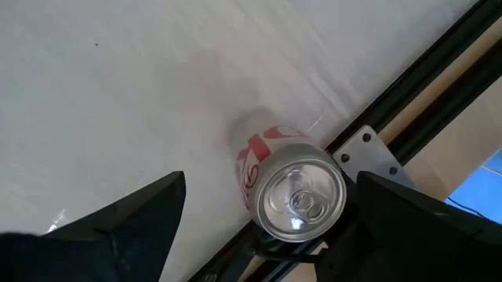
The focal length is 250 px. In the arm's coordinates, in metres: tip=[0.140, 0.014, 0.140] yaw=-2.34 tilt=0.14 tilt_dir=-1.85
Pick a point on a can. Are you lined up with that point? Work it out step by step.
Can: at (292, 183)
Going straight down, the gripper lands at: (243, 115)
Gap right in the image ≈ 0.021 m
Gap up in the image ≈ -0.023 m
Image right, in the arm's axes = (cos(yaw), sin(yaw)) = (cos(-2.34), sin(-2.34)) = (-0.696, -0.718)
Image up, in the arm's axes = (-sin(yaw), cos(yaw)) = (0.718, -0.696)
Move = gap right × image right + gap up × image up = 0.021 × (-0.696, -0.718) + (-0.023) × (0.718, -0.696) = (-0.031, 0.001) m
New position = tip + move = (0.140, 0.014) + (-0.031, 0.001) = (0.109, 0.015) m
Distance to move = √((-0.031)² + 0.001²) = 0.031 m
Lined up (within 0.02 m)? 0.031 ≥ 0.02, so no
